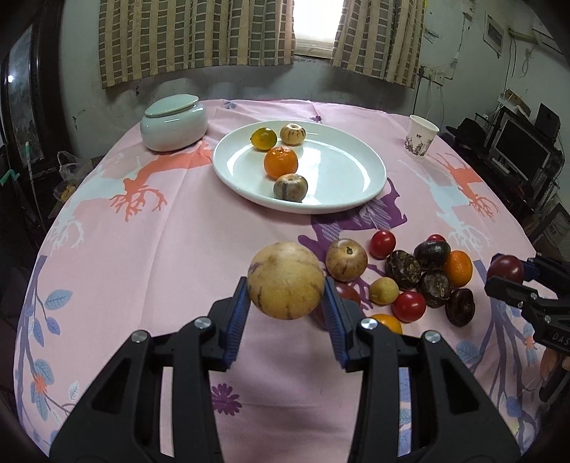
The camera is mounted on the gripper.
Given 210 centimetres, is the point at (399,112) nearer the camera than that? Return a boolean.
true

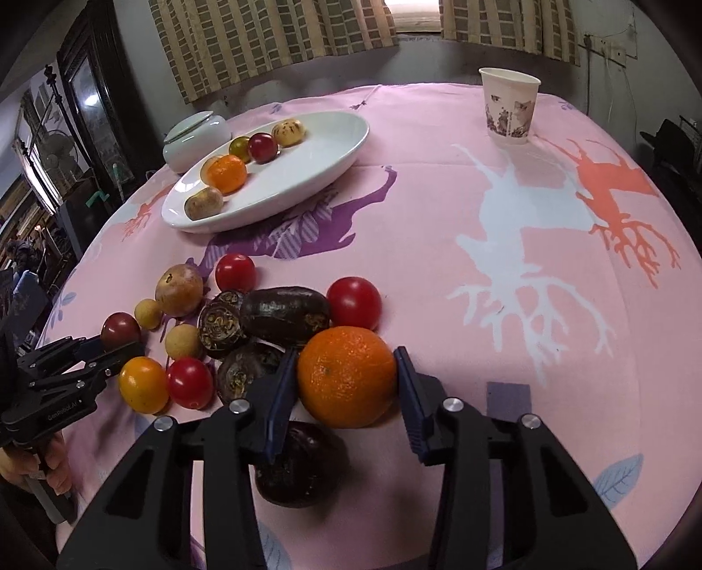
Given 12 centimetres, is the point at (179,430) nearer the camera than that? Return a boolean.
true

